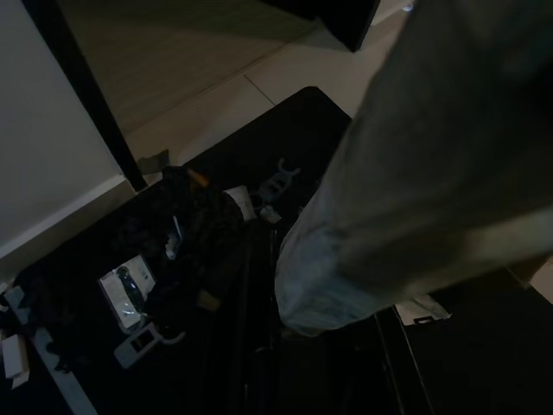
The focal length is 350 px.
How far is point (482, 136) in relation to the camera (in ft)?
0.136

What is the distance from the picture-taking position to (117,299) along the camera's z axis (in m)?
0.761

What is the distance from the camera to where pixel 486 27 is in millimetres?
41

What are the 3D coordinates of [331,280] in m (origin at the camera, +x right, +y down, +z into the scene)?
(0.009, 0.013, 0.061)

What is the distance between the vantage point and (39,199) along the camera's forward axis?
67.0 centimetres

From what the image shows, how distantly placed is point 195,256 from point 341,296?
699mm

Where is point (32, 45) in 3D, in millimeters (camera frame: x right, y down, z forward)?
(-306, -201, 432)

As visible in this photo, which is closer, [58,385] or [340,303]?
[340,303]

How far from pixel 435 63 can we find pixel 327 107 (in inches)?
39.25

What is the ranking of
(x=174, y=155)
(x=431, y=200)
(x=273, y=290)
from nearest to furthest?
(x=431, y=200), (x=273, y=290), (x=174, y=155)

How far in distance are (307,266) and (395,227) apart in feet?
0.065

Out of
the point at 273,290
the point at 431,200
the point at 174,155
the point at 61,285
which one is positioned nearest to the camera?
the point at 431,200

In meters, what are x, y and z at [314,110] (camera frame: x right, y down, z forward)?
(0.108, -0.272, 0.988)

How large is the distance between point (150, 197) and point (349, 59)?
73.0cm

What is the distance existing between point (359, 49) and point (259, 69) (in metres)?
0.327

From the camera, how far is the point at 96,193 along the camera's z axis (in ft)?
2.517

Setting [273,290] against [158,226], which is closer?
[273,290]

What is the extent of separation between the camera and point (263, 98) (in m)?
0.996

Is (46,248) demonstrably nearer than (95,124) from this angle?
No

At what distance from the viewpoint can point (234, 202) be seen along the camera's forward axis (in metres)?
0.792

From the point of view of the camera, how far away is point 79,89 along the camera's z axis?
532 millimetres

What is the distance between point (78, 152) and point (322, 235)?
27.67 inches

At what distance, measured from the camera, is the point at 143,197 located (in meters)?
0.846
